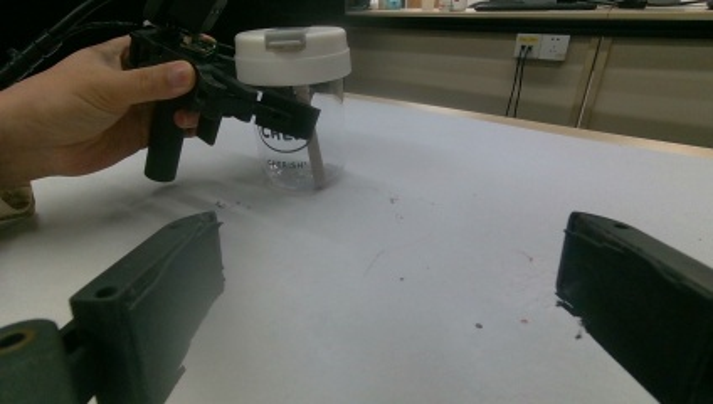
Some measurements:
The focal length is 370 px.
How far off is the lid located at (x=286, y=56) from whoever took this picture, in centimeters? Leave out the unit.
23.0
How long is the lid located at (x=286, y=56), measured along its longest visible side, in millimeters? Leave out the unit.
76
